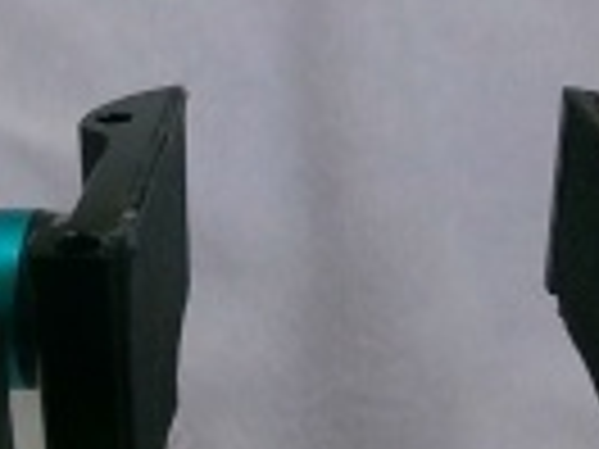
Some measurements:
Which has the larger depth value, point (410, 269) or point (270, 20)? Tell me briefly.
Probably point (270, 20).
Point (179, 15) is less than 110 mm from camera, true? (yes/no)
no
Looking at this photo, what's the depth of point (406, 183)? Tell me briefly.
Roughly 192 mm.
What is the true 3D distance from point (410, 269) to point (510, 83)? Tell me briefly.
roughly 62 mm
